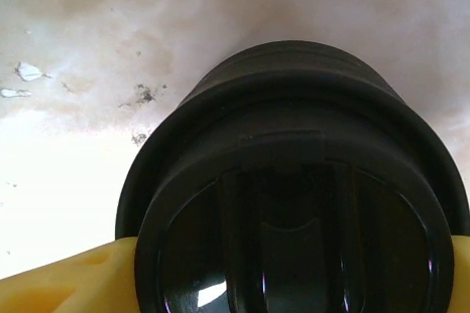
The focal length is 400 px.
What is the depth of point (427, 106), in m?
0.145
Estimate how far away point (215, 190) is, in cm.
7.9
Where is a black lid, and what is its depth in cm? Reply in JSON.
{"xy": [294, 193], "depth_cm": 8.0}
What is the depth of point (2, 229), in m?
0.155
